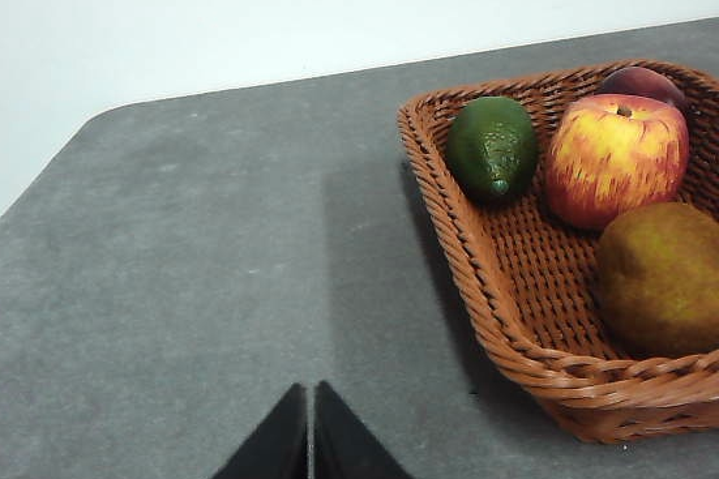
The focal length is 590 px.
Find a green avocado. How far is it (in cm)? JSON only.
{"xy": [493, 148], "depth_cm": 35.0}
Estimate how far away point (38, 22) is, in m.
0.660
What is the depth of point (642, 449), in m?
0.232
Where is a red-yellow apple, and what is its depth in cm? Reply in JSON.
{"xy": [615, 161], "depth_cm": 29.9}
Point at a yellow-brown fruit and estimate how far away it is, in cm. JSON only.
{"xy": [659, 277], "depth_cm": 23.9}
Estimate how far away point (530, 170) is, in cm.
35.7
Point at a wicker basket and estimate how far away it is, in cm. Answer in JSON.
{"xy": [473, 259], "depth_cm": 25.3}
